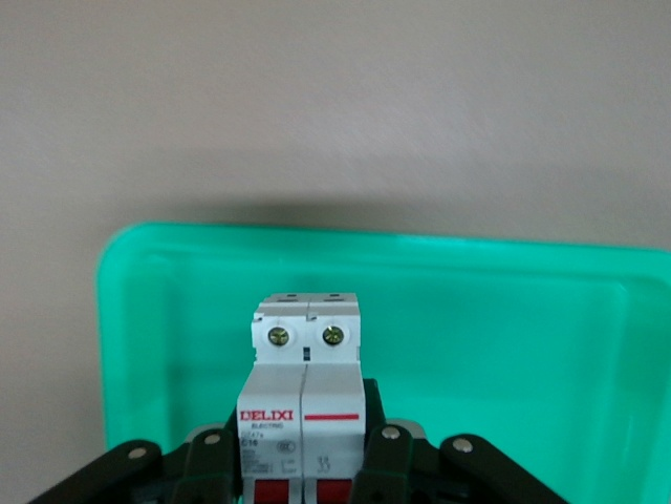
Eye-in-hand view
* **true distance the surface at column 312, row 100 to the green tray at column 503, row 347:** 18.7 centimetres
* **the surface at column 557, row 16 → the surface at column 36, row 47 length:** 28.9 centimetres
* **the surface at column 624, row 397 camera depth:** 24.2 centimetres
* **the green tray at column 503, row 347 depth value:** 25.0 centimetres
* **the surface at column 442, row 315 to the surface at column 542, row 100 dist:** 13.5 centimetres
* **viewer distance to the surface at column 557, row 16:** 21.5 centimetres
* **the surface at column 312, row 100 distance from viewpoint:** 22.8 centimetres
